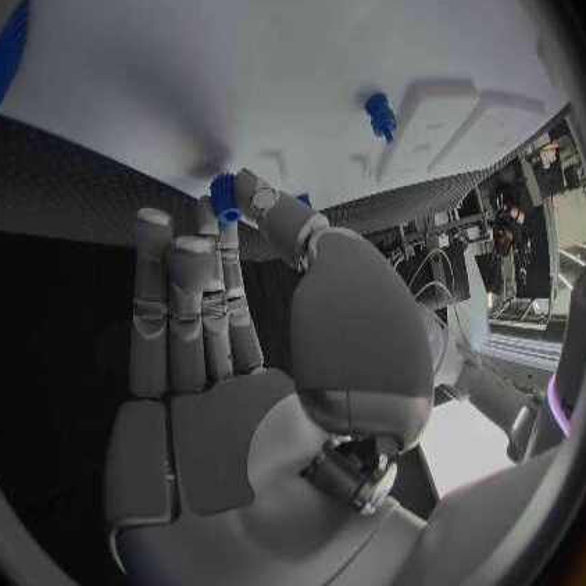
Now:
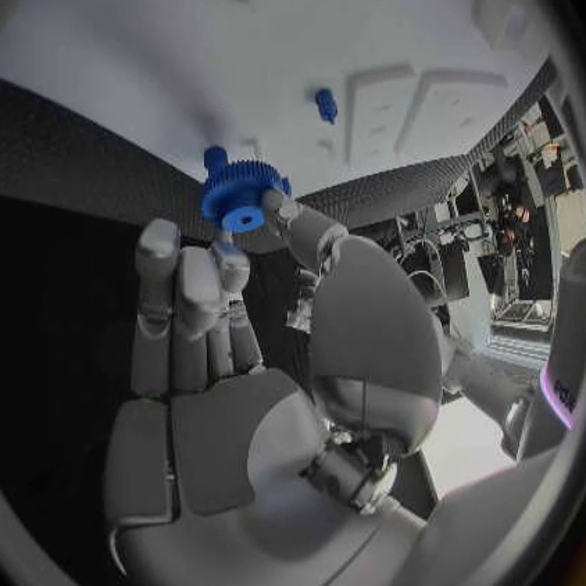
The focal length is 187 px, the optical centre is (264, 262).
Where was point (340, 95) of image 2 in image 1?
[397, 104]
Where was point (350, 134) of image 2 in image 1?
[392, 150]
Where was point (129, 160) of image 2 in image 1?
[111, 179]
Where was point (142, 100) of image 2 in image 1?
[118, 96]
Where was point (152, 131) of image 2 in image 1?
[136, 141]
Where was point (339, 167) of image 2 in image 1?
[366, 182]
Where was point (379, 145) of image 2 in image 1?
[416, 161]
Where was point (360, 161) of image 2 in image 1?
[392, 177]
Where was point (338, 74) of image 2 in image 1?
[399, 80]
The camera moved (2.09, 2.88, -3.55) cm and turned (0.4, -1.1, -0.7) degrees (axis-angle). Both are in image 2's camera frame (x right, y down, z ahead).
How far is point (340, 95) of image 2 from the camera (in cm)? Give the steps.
In image 1: (397, 104)
Lens distortion: too large to triangulate
Depth ≈ 11.2 cm
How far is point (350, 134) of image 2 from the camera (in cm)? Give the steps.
In image 1: (392, 150)
Lens distortion: too large to triangulate
Depth ≈ 14.9 cm
